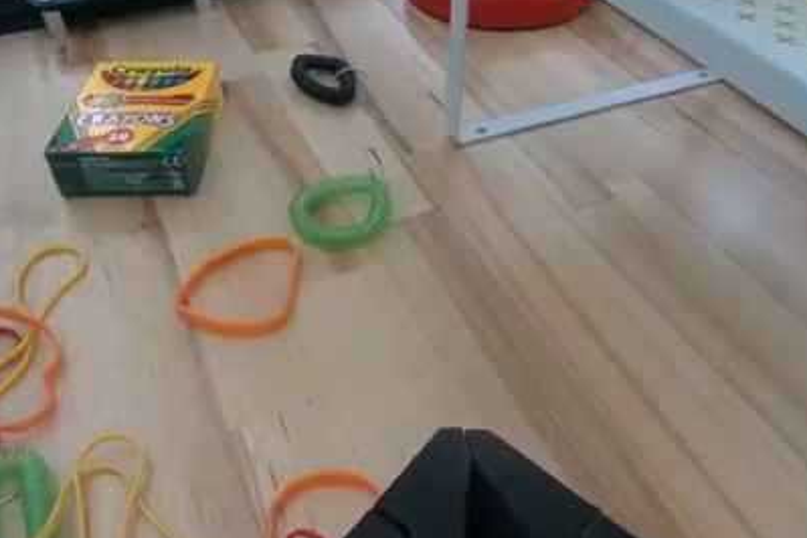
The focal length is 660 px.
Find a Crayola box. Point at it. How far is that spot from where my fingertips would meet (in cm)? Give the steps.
Where the fingertips would meet: pixel (475, 454), depth ≈ 10.9 cm
Crayola box: pixel (130, 138), depth ≈ 34.4 cm
Forward = object depth - fingertip depth = 34.4 - 10.9 = 23.5 cm
Right of the fingertips ≈ -15.9 cm
Down from the fingertips ≈ -12.6 cm
Total distance = √(forward² + right² + down²) = √(23.5² + (-15.9)² + (-12.6)²) = 31.0 cm
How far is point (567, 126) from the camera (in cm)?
40.5
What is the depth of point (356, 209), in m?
0.353
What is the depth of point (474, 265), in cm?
32.4
